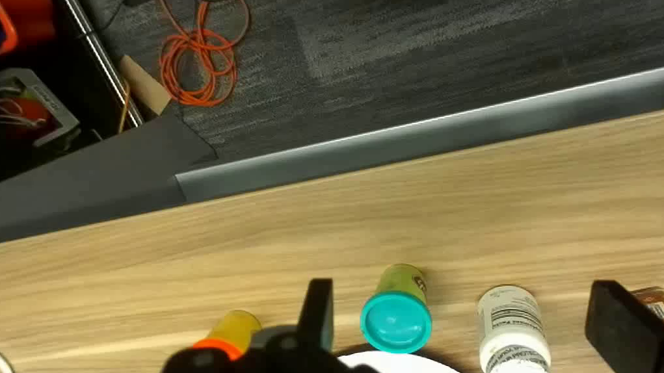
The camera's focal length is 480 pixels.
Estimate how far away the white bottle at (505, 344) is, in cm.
31.0
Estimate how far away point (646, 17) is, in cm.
112.9
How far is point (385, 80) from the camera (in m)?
1.306
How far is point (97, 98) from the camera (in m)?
1.442
